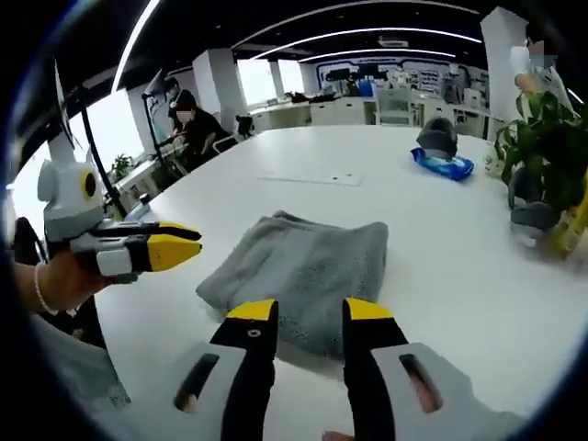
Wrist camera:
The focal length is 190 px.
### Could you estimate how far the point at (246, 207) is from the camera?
Its depth is about 41.2 centimeters.

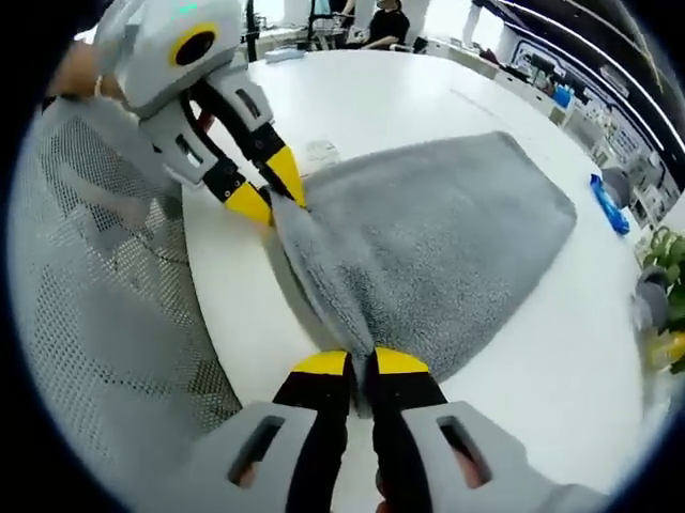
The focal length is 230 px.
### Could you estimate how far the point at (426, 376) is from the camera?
Its depth is about 7.8 centimeters.

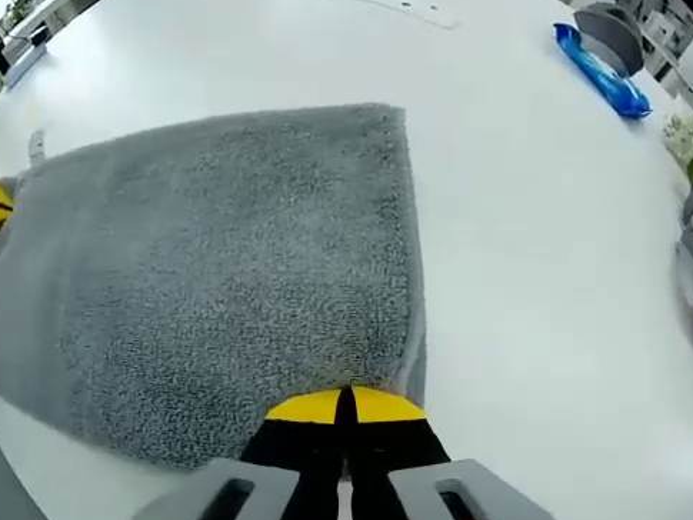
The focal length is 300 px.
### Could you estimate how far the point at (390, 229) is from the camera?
Its depth is about 13.6 centimeters.

